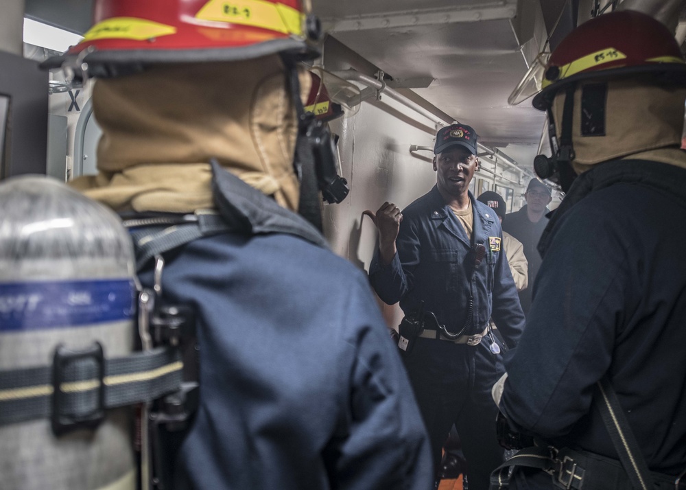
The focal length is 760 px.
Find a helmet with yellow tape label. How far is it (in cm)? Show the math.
Position in the image: (321, 101)
Endpoints: (310, 72), (330, 119)
Apparent size = sqrt((330 - 310)^2 + (119 - 72)^2) = 51 px
Physical size ≈ 15.7 cm
Distance = focal length * physical size / apparent size = 760 * 15.7 / 51 = 234.0 cm
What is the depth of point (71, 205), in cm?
137.2
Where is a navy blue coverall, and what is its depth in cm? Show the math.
Position in the image: (449, 297)
Endpoints: (435, 186), (476, 488)
Apparent size = sqrt((476 - 435)^2 + (488 - 186)^2) = 305 px
Physical size ≈ 122.6 cm
Distance = focal length * physical size / apparent size = 760 * 122.6 / 305 = 305.5 cm
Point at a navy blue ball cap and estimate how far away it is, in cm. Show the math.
Position in the image: (455, 138)
Endpoints: (435, 140), (475, 136)
Apparent size = sqrt((475 - 435)^2 + (140 - 136)^2) = 40 px
Physical size ≈ 17.2 cm
Distance = focal length * physical size / apparent size = 760 * 17.2 / 40 = 326.8 cm
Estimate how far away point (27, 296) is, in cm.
133.5
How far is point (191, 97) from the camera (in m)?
1.55
